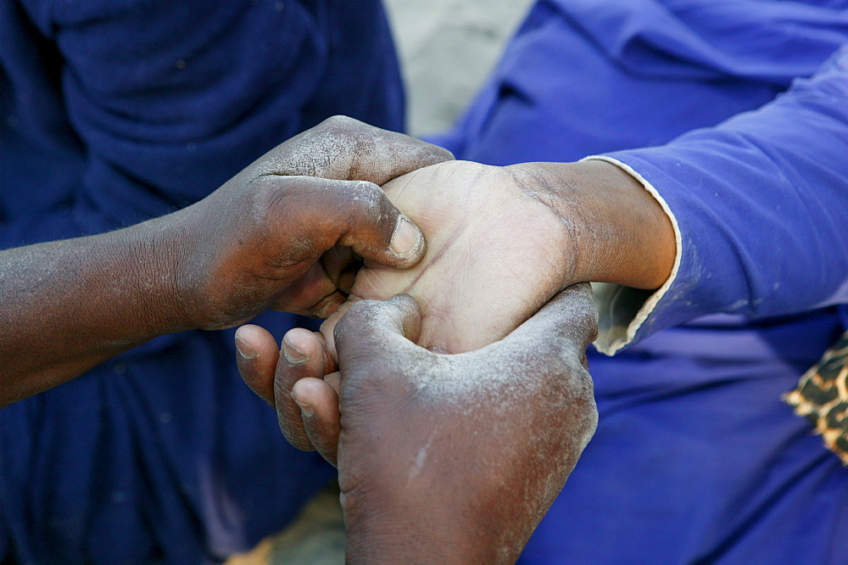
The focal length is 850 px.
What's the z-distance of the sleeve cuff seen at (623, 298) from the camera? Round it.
42 centimetres
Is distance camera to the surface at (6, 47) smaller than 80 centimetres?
yes
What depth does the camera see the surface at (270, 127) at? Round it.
49 centimetres
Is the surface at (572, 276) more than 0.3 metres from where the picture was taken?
yes
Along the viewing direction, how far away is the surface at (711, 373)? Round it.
49 centimetres
